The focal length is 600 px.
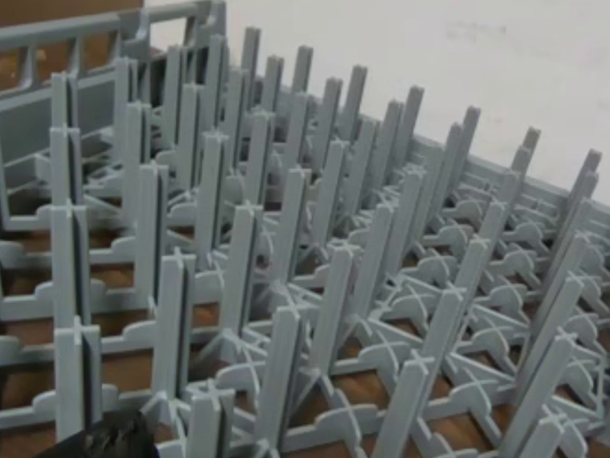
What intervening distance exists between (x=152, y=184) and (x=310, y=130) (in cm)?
27.6

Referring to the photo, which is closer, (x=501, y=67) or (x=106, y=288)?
(x=106, y=288)

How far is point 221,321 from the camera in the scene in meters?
0.33

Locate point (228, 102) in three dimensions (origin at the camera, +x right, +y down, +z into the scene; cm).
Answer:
(-6.1, -10.7, 53.3)

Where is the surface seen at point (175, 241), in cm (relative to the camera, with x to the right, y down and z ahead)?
(-7.7, 0.8, 39.0)

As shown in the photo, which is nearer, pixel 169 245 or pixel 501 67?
pixel 169 245

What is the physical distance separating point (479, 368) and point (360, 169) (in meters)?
0.20

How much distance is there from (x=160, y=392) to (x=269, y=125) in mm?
212

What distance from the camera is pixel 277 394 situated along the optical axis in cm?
25.6

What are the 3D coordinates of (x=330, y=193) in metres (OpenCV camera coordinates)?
(0.019, -0.023, 0.407)

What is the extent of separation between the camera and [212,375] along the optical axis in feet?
1.03

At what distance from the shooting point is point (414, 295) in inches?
14.65

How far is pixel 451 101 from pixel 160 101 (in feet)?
0.89

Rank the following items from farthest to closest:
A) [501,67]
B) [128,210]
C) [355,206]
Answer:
[501,67]
[355,206]
[128,210]

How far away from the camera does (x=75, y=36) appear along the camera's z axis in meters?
0.45

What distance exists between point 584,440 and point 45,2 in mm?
598

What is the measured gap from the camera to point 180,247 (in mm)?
388

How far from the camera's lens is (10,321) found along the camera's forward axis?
0.33m

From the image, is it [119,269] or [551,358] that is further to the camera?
[119,269]

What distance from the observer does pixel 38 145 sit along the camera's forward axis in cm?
44.2

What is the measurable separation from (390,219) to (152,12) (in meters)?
0.30

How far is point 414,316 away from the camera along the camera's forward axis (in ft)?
1.21

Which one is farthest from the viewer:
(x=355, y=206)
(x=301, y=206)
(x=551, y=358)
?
(x=355, y=206)
